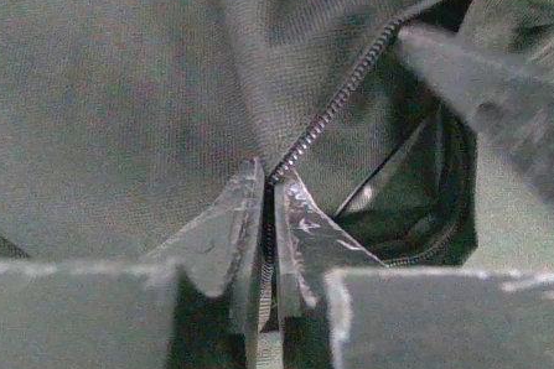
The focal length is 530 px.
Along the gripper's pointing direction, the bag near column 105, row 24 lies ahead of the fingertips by 5.6 centimeters.
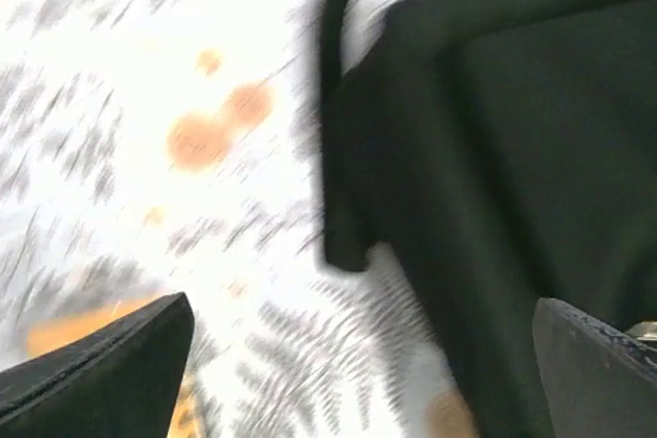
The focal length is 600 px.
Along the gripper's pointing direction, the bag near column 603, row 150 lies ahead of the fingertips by 11.4 centimeters.
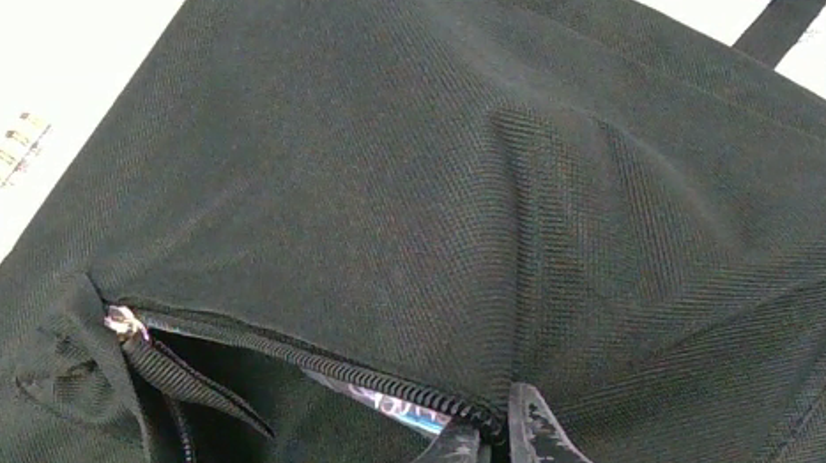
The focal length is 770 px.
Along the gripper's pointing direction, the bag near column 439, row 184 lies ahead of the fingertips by 5.3 centimeters.
